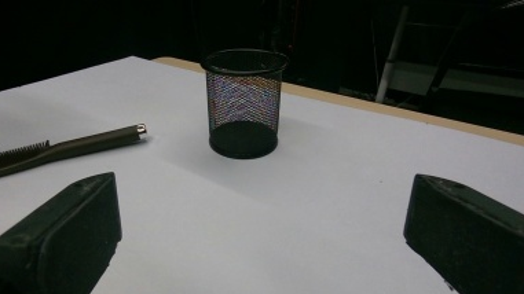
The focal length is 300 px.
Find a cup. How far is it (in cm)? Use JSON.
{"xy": [244, 103], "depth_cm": 29.6}
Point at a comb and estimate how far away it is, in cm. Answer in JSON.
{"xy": [32, 154], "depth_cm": 32.3}
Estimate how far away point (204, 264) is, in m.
0.220
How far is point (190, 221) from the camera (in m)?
0.255
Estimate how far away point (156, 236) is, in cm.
24.2
